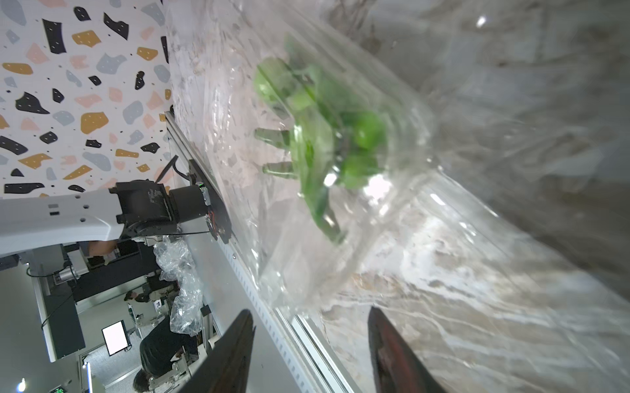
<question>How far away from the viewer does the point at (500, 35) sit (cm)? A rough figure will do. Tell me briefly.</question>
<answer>9 centimetres or so.</answer>
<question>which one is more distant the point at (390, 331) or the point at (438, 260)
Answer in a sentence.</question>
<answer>That would be the point at (438, 260).</answer>
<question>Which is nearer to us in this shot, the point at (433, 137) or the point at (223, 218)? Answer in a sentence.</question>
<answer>The point at (433, 137) is closest.</answer>
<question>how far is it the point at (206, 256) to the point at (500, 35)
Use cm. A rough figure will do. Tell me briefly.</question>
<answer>About 64 centimetres.</answer>
